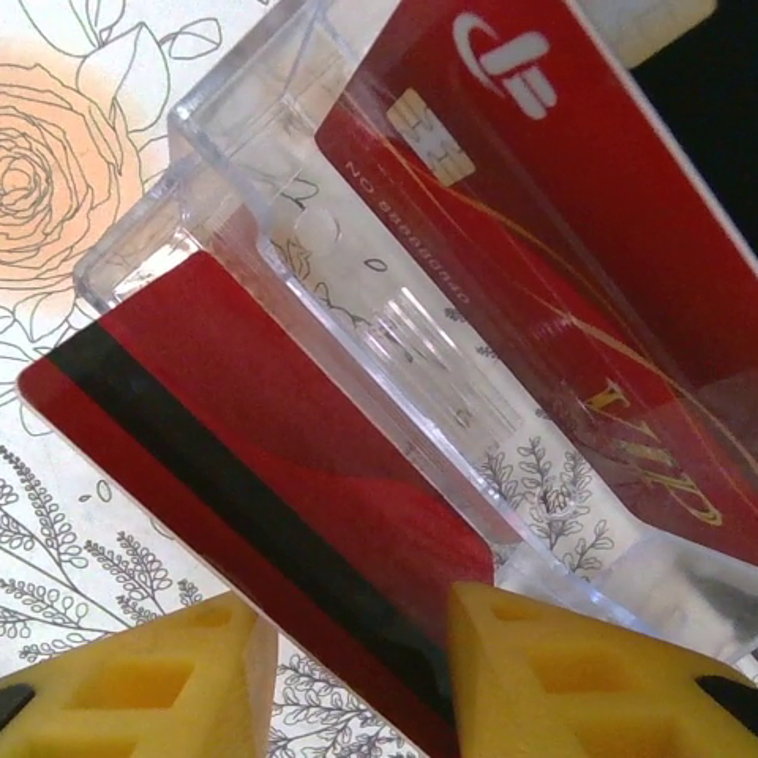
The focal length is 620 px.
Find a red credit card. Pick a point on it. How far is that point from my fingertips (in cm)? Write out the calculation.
Where the fingertips would meet: pixel (363, 613), depth ~ 9.3 cm
Red credit card: pixel (183, 394), depth ~ 8.4 cm
Forward = object depth - fingertip depth = 8.4 - 9.3 = -0.9 cm
Right of the fingertips ~ -2.5 cm
Down from the fingertips ~ -3.3 cm
Straight-line distance = sqrt(forward**2 + right**2 + down**2) = sqrt((-0.9)**2 + (-2.5)**2 + (-3.3)**2) = 4.2 cm
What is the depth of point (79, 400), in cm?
7.1
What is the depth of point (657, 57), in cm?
5.2
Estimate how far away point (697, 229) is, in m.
0.048
